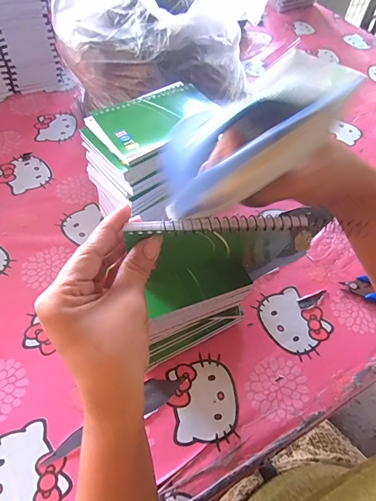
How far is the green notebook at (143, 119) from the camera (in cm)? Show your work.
Endpoints: (103, 144), (191, 85)
Physical size ≈ 11.5 cm
Size in pixels = √((191 - 103)² + (144 - 85)²) = 106 px
Focal length ≈ 340 px
Depth = focal length · physical size / size in pixels = 340 · 11.5 / 106 = 36.9 cm
